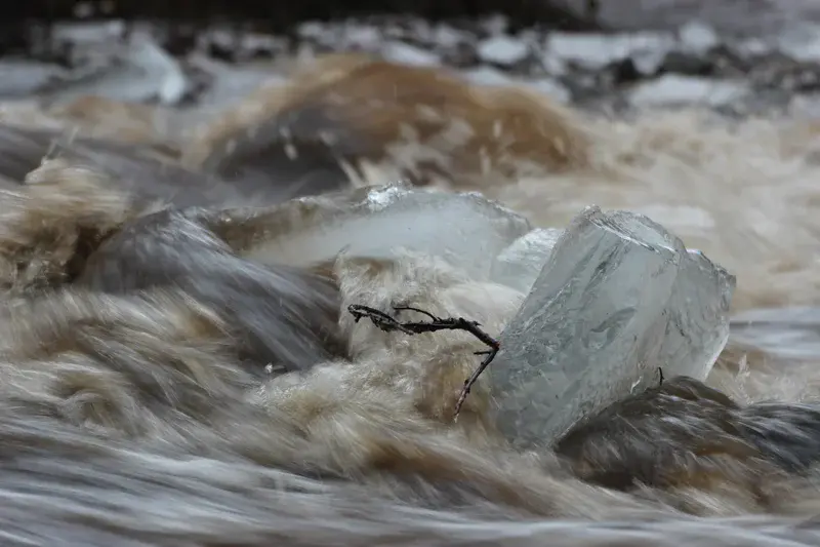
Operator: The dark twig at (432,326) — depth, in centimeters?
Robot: Approximately 244 cm.
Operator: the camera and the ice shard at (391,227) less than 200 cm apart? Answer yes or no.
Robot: No.
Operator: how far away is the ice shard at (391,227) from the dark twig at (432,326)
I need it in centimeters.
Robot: Approximately 84 cm.
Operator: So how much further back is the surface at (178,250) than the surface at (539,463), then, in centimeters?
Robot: Approximately 65 cm.
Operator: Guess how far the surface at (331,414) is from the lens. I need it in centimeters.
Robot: Approximately 244 cm.
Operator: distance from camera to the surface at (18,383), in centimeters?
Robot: Approximately 248 cm.
